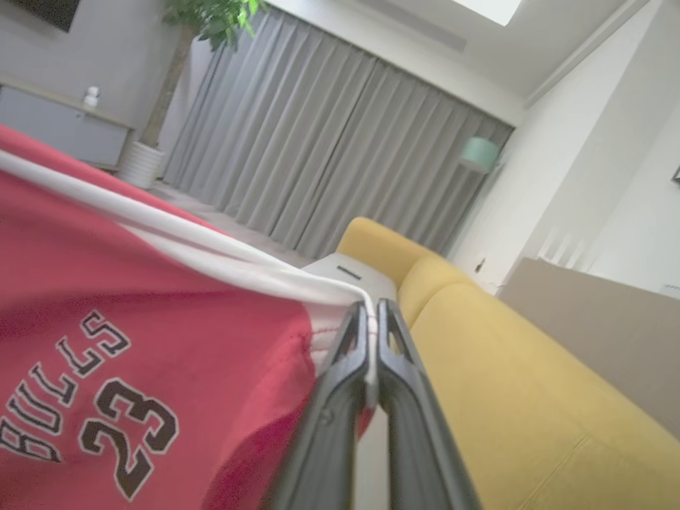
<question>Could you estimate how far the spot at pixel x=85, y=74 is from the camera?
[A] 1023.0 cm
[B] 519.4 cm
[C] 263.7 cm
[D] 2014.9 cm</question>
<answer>C</answer>
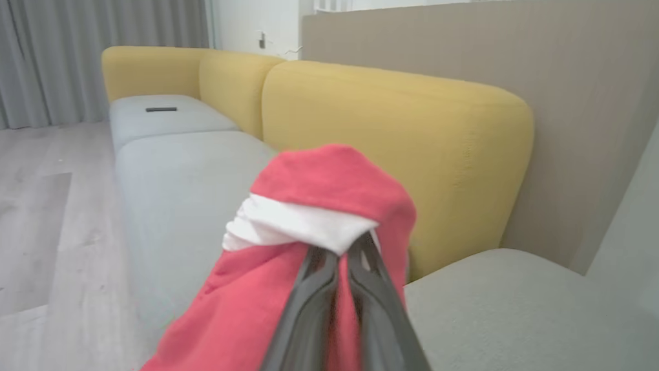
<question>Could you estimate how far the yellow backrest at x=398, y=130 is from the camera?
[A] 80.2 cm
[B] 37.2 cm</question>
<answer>A</answer>
